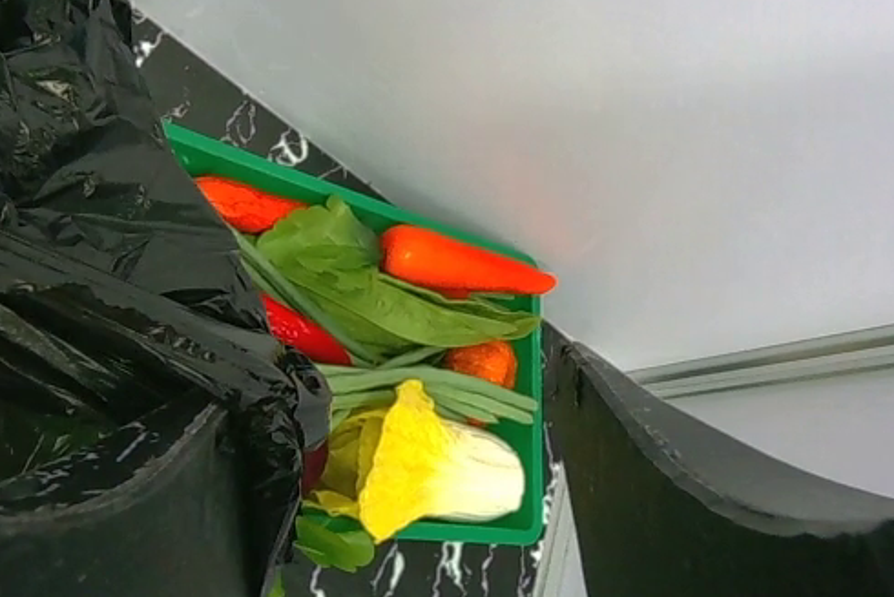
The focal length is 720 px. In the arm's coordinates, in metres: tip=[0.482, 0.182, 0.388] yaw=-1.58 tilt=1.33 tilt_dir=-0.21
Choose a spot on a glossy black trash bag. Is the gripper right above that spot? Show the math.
Glossy black trash bag: pixel (51, 302)
Where the gripper would land: (383, 372)
Gap right in the picture ~ -0.069 m
Gap up in the picture ~ 0.000 m
Picture right, in the arm's axes = (cos(yaw), sin(yaw)) = (cos(-1.58), sin(-1.58)) = (-0.009, -1.000)
Picture up, in the arm's axes = (-sin(yaw), cos(yaw)) = (1.000, -0.009)
Move = gap right * picture right + gap up * picture up = -0.069 * (-0.009, -1.000) + 0.000 * (1.000, -0.009) = (0.001, 0.069) m
Goal = tip + move = (0.482, 0.182) + (0.001, 0.069) = (0.483, 0.251) m
Length of the move = sqrt(0.001**2 + 0.069**2) = 0.069 m
Lined up (within 0.02 m)? 0.069 >= 0.02, so no
